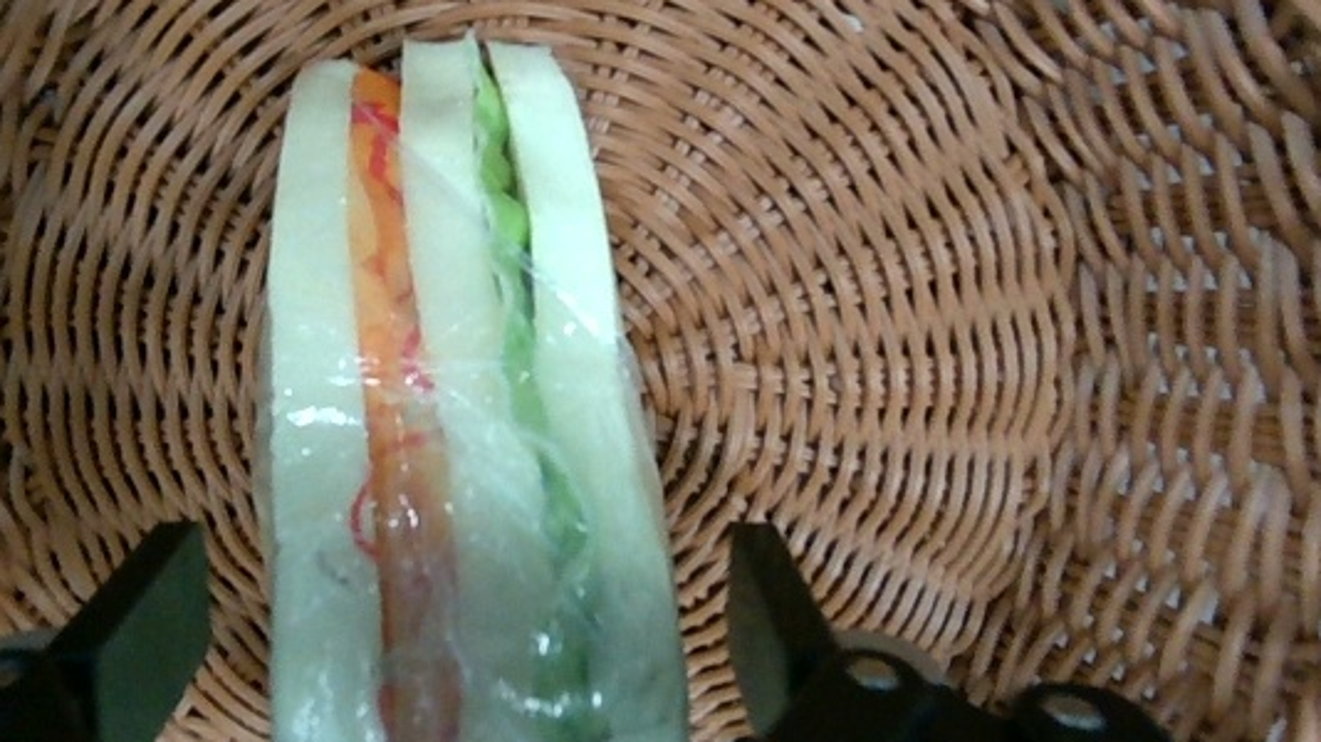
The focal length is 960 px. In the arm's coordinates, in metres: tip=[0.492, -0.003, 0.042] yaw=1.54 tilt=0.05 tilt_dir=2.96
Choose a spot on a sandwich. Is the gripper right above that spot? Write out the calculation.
Sandwich: pixel (466, 448)
Spot straight below the gripper: (474, 545)
Offset right in the image ≈ 0.001 m
Offset up in the image ≈ 0.029 m
Image right, in the arm's axes = (cos(yaw), sin(yaw)) = (cos(1.54), sin(1.54)) = (0.031, 1.000)
Image up, in the arm's axes = (-sin(yaw), cos(yaw)) = (-1.000, 0.031)
Move = offset right × image right + offset up × image up = 0.001 × (0.031, 1.000) + 0.029 × (-1.000, 0.031) = (-0.029, 0.002) m
New position = tip + move = (0.492, -0.003) + (-0.029, 0.002) = (0.463, -0.001) m
Length of the move = √((-0.029)² + 0.002²) = 0.029 m
Lined up (within 0.02 m)? 0.029 ≥ 0.02, so no
